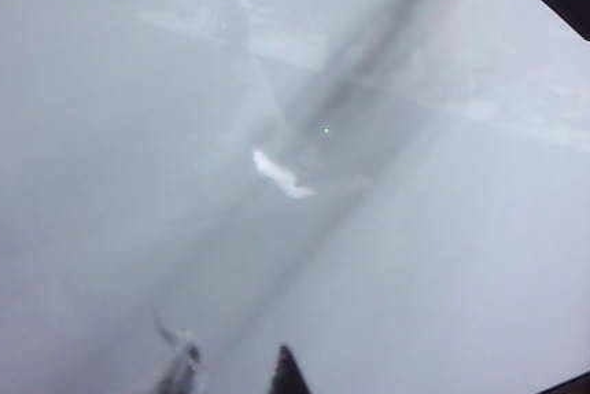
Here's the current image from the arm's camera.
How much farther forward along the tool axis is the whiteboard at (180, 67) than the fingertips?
346 millimetres
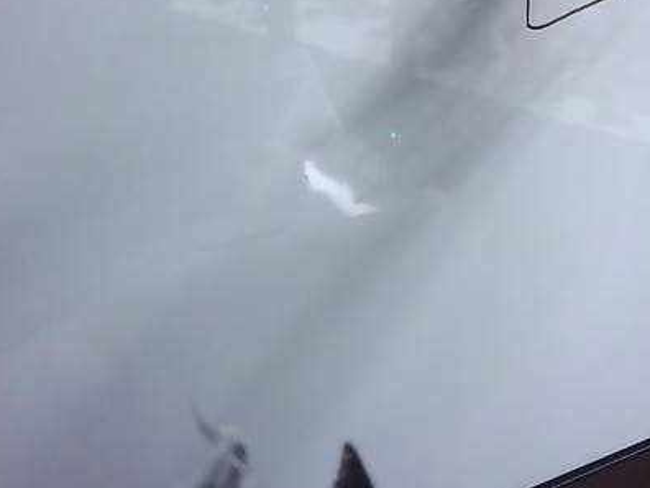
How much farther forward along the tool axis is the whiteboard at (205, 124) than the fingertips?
342 millimetres
